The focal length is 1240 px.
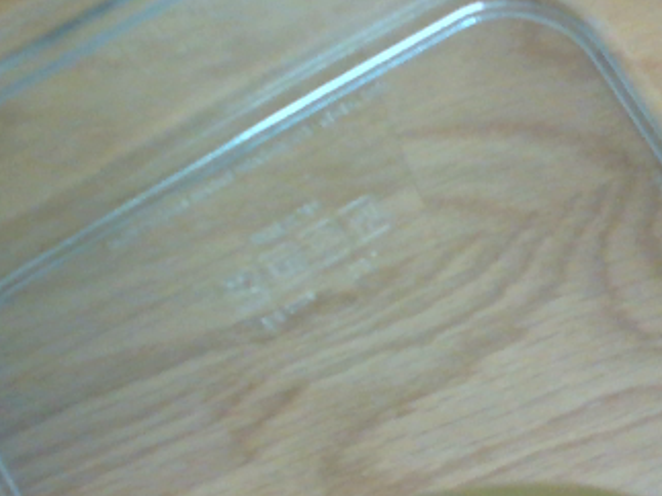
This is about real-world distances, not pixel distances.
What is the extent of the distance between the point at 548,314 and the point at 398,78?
7.2 centimetres

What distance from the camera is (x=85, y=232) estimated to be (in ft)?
1.03

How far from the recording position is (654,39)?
1.101ft

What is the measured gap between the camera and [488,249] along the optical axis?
327 mm

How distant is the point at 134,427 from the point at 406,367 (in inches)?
2.80

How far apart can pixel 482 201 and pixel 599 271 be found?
0.114 feet

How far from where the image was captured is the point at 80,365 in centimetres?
31.2

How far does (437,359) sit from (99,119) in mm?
106

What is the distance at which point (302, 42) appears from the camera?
32.5cm

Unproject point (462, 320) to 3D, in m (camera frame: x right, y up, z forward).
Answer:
(0.033, -0.019, 0.325)

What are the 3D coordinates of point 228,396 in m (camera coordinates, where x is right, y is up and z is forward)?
(-0.026, -0.038, 0.316)

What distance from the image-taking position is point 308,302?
32.0 centimetres

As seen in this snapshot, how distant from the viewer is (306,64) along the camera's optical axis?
325 mm

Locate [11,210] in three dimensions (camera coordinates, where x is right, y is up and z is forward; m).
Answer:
(-0.082, 0.010, 0.313)

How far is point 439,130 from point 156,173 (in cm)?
7.5

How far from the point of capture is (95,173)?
1.037ft

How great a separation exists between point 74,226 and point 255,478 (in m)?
0.08

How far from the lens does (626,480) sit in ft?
1.07
